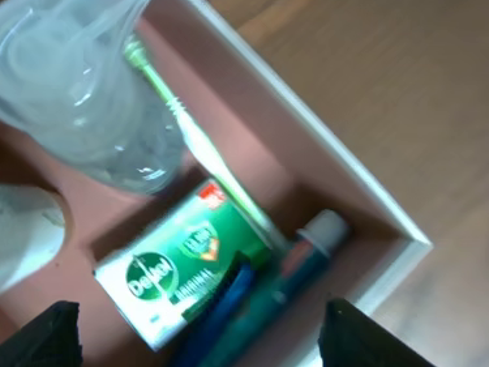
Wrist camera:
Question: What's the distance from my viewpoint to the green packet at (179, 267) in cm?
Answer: 23.5 cm

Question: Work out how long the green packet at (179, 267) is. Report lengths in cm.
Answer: 8.8 cm

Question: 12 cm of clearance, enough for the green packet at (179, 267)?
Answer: yep

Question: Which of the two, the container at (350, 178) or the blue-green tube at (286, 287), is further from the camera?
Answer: the blue-green tube

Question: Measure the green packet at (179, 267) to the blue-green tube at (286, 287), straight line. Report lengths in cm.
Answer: 6.1 cm

